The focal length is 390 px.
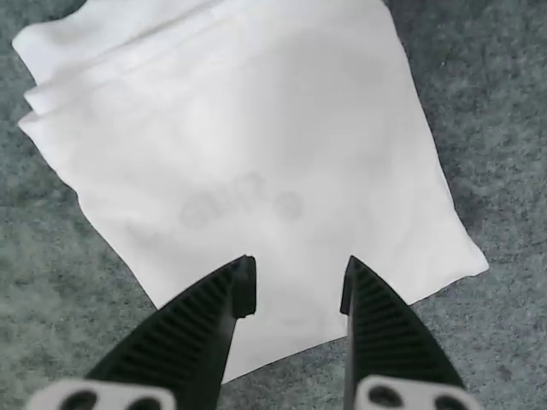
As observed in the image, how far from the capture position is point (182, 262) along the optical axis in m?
0.186

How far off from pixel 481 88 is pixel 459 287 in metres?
0.096

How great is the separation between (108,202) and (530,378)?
241 mm

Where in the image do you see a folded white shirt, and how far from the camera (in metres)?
[249, 145], 0.170 metres

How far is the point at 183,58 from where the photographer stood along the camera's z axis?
160mm

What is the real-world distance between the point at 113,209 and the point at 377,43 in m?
0.136

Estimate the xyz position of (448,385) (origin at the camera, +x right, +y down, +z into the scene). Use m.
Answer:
(0.035, 0.036, 0.076)

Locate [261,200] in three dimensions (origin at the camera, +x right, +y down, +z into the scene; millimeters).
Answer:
(-3, 0, 177)

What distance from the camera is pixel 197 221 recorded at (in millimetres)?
180

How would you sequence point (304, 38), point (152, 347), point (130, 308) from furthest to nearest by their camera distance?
point (130, 308) → point (304, 38) → point (152, 347)

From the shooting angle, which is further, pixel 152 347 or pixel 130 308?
pixel 130 308

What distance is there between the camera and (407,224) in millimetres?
179

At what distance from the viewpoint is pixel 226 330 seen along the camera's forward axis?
107 mm

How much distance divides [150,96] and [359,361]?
13.2 cm

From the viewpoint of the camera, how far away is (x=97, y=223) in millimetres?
180

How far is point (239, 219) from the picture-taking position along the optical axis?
180 mm

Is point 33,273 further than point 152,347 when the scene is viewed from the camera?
Yes

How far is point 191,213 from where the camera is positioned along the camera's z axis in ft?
0.589
